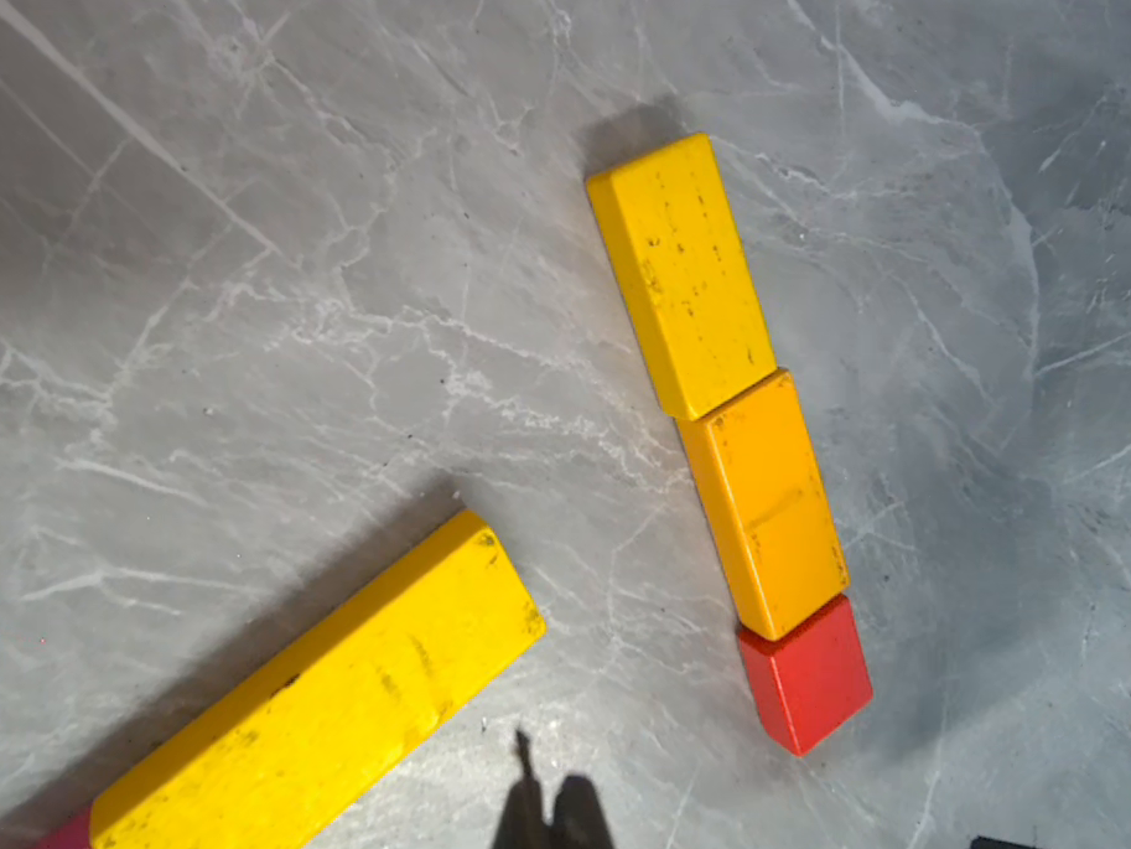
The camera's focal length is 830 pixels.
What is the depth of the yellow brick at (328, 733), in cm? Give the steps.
Actual span ≈ 3.2 cm
Edge pixels: (269, 662), (371, 785)
Span in the image = √((371 − 269)² + (785 − 662)²) = 160 px
Depth = focal length × actual span ÷ span in the image = 830 × 3.2 ÷ 160 = 16.6 cm
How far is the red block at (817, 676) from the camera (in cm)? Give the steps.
Actual span ≈ 3.4 cm
Edge pixels: (754, 697), (865, 662)
Span in the image = √((865 − 754)² + (697 − 662)²) = 116 px
Depth = focal length × actual span ÷ span in the image = 830 × 3.4 ÷ 116 = 24.3 cm
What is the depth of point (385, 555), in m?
0.186
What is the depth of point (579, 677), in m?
0.210
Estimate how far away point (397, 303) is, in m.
0.183
